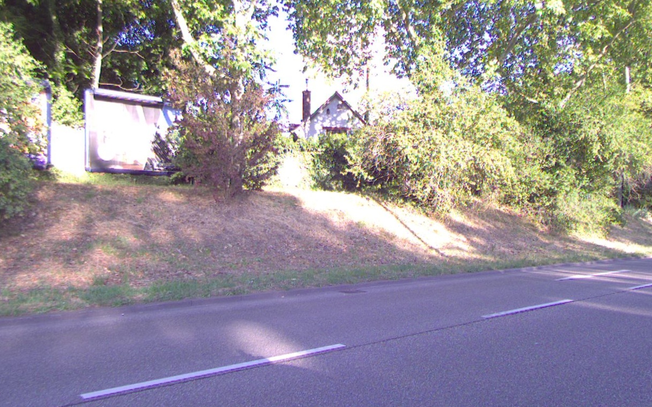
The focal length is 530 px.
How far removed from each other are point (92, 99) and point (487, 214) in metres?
17.2

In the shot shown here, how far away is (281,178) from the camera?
2435 cm

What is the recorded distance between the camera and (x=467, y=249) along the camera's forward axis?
18.4m

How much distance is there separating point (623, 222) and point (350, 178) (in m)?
15.5

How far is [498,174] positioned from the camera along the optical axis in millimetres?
18790

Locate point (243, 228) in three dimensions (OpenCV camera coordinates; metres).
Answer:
(-2.30, 0.68, 14.80)

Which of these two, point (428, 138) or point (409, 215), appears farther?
point (409, 215)

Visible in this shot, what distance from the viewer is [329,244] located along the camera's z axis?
50.6 ft

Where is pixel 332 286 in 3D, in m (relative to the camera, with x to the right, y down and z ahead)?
(0.14, 1.69, 11.26)

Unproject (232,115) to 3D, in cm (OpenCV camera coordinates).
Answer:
(-283, -256, 1609)

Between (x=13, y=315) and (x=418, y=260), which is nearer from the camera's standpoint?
(x=13, y=315)

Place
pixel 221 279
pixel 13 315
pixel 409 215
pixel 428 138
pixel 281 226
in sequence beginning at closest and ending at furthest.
pixel 13 315 < pixel 221 279 < pixel 281 226 < pixel 428 138 < pixel 409 215

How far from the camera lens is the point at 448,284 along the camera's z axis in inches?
471

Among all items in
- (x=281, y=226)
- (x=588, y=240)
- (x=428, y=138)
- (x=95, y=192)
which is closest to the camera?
(x=95, y=192)

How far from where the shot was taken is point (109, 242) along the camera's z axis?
12.2 metres

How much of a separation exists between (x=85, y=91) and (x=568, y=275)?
54.8ft

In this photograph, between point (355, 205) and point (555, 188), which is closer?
point (355, 205)

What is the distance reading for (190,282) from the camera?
33.0ft

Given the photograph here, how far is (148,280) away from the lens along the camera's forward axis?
34.4 ft

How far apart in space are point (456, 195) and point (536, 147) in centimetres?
911

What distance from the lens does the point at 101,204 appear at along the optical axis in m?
13.7

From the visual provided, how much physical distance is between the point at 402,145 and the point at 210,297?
1125 cm

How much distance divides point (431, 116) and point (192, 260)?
10799 millimetres
